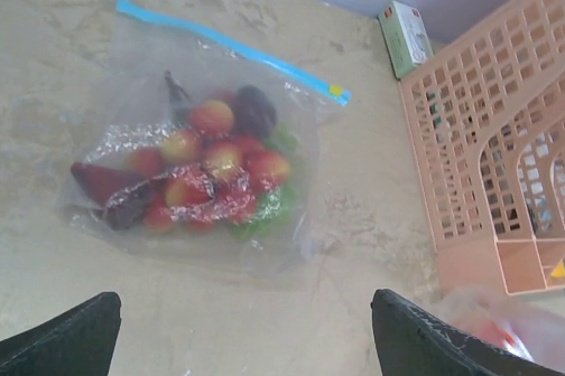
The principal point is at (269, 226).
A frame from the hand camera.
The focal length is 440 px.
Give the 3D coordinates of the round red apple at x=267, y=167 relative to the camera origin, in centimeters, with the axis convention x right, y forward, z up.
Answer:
(-0.1, 36.3, 4.9)
